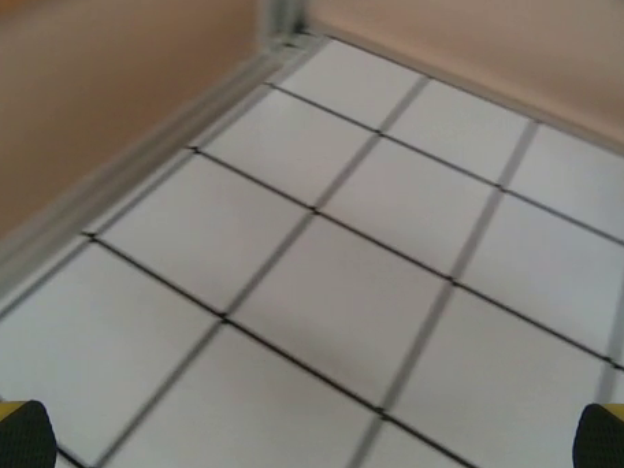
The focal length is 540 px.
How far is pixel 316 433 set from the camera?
266 millimetres

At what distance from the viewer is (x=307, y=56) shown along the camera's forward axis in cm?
48.2

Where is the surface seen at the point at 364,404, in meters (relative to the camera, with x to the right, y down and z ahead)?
(0.027, 0.088, 0.280)

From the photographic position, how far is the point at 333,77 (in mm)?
465

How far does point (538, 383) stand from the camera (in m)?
0.296

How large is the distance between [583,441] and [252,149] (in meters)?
0.330

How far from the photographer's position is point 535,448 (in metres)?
0.272

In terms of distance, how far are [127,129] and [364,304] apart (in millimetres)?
226

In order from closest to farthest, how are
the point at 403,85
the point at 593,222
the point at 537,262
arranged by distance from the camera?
the point at 537,262
the point at 593,222
the point at 403,85

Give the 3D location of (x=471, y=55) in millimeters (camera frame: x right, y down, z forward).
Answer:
(145, -162, 490)

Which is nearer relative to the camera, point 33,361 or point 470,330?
point 33,361

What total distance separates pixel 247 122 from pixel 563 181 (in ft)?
0.797

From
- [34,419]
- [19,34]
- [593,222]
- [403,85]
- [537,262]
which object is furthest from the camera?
[403,85]

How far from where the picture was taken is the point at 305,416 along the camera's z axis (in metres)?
0.271

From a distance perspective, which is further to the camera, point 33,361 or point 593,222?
point 593,222

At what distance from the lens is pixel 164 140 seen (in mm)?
394

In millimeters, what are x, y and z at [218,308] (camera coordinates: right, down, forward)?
(-53, 42, 306)

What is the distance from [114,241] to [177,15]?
0.648 feet

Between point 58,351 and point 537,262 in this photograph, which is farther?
point 537,262

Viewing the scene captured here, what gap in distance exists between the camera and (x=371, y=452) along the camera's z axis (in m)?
0.263

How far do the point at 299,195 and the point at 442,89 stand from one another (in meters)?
0.185

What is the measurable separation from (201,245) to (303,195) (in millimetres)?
80

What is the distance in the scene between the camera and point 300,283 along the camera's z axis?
32.3 cm
